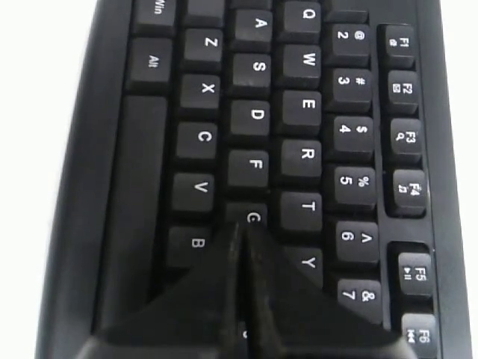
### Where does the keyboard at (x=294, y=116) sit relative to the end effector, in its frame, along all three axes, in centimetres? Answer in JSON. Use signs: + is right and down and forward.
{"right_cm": 1.9, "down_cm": -4.3, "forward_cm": 3.2}

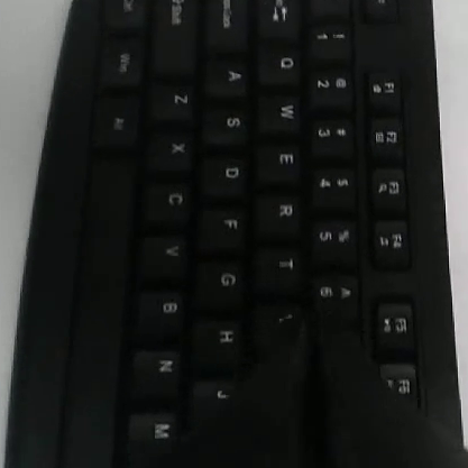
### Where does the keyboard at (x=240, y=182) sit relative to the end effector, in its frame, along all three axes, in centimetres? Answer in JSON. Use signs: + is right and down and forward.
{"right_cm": -2.3, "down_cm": -2.4, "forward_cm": 8.4}

